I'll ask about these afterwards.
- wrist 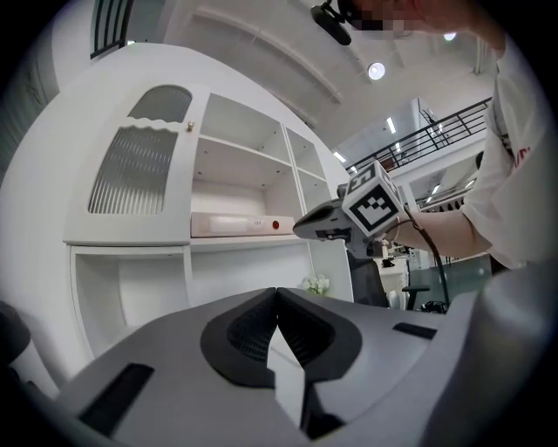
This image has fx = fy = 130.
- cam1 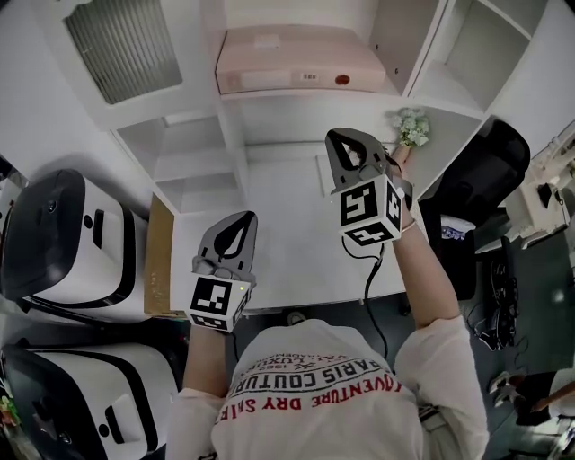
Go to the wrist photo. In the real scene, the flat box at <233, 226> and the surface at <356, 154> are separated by 6.16 m, point to point.
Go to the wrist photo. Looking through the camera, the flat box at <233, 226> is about 0.31 m away.
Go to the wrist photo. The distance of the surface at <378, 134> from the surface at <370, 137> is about 0.37 m.
